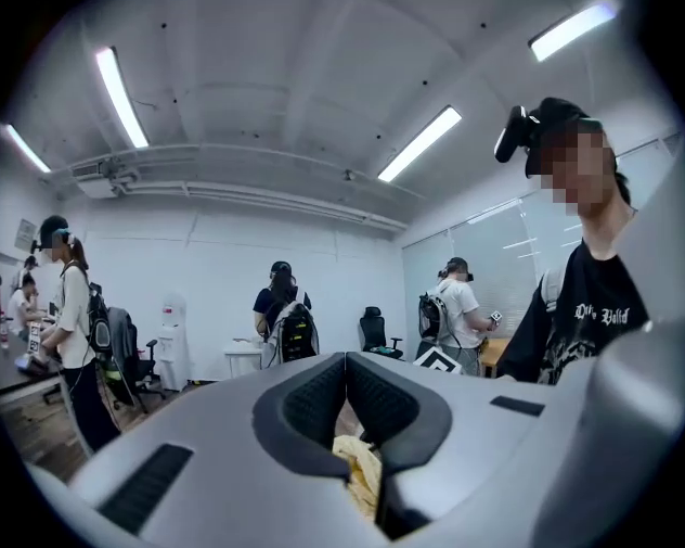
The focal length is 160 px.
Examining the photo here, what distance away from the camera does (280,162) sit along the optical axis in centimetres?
226.1

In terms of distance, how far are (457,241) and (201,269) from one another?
12.620 ft

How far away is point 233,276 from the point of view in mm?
2153

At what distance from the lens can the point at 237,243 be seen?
2.260 meters

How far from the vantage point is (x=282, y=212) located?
2669mm

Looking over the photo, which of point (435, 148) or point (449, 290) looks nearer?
point (449, 290)

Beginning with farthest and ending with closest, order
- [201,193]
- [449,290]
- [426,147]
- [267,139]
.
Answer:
1. [267,139]
2. [201,193]
3. [426,147]
4. [449,290]

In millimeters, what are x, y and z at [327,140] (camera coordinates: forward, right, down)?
(2208, -237, -2157)

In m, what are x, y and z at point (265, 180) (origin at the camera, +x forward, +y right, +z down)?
(2.390, -1.304, -1.573)

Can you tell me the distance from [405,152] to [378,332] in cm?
268.3

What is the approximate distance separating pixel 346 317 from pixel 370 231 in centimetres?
184.0

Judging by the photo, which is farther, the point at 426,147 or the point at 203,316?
the point at 203,316

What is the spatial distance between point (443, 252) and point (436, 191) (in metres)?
1.120

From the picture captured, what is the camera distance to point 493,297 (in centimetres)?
163.9

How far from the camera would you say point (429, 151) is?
219.2 centimetres

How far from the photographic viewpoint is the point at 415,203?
9.658ft

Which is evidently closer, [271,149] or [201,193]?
[201,193]

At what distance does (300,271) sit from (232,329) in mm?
1347

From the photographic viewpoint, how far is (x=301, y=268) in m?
2.627

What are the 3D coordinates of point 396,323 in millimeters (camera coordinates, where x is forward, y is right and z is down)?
(3174, 1095, 1021)

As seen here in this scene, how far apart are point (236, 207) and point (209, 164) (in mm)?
931

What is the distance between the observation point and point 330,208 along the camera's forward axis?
8.140 feet

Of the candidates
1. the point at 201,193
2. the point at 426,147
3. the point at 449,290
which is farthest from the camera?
the point at 201,193
